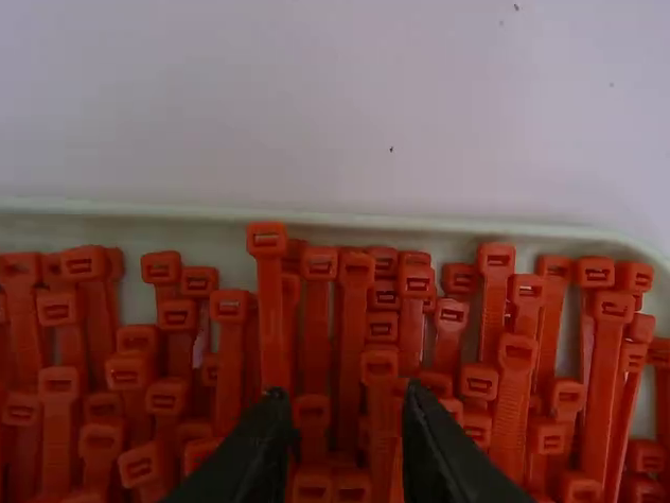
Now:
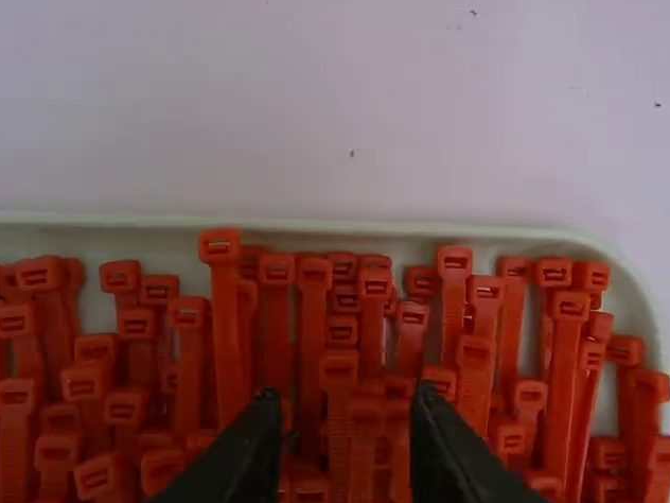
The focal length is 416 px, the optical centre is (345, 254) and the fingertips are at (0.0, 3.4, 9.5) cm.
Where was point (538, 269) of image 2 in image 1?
[579, 268]
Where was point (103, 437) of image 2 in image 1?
[144, 427]
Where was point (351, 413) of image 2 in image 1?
[392, 409]
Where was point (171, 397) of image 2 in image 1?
[211, 389]
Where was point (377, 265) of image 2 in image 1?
[418, 262]
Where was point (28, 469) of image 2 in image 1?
[71, 457]
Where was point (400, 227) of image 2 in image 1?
[440, 223]
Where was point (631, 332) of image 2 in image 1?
out of view
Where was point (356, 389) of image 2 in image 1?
[396, 386]
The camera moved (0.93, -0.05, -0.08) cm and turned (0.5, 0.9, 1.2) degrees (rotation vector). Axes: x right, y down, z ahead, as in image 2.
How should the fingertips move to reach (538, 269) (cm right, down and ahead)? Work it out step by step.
In image 1: (579, 268)
Lens distortion: small
With the camera's turn undone = (579, 268) rotated by (-0.5, -0.9, -1.2) degrees = (571, 267)
Disparity in x = 571 - 538 = 33 px
Pixels from centre = 571 - 345 = 226 px
Depth = (focal length * move right - pixels from centre * move ahead) / disparity = (416 * 0.93 - 226 * (-0.08)) / 33 = (386.88 - (-18.08)) / 33 = 404.96 / 33 = 12.3 cm
Right of the camera = (x - centre x) * depth / focal length = (538 - 345) * 12.3 / 416 = 5.7 cm
Down from the camera = (y - centre y) * depth / focal length = (269 - 254) * 12.3 / 416 = 0.4 cm
From the fingertips = (right, down, depth) - fingertips = (5.7, 0.4, 12.3) - (0.0, 3.4, 9.5) = (5.7, -3.0, 2.8) cm
Between the fingers? no
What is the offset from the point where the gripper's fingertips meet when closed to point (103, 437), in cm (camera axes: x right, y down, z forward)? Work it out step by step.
In image 1: (144, 427)
Lens distortion: small
With the camera's turn undone = (144, 427) rotated by (-0.5, -0.9, -1.2) degrees = (139, 437)
Disparity in x = 139 - 103 = 36 px
Pixels from centre = 139 - 345 = -206 px
Depth = (focal length * move right - pixels from centre * move ahead) / disparity = (416 * 0.93 - (-206) * (-0.08)) / 36 = (386.88 - 16.48) / 36 = 370.4 / 36 = 10.3 cm
Right of the camera = (x - centre x) * depth / focal length = (103 - 345) * 10.3 / 416 = -6.0 cm
Down from the camera = (y - centre y) * depth / focal length = (437 - 254) * 10.3 / 416 = 4.5 cm
From the fingertips = (right, down, depth) - fingertips = (-6.0, 4.5, 10.3) - (0.0, 3.4, 9.5) = (-6.0, 1.1, 0.8) cm
Between the fingers? no
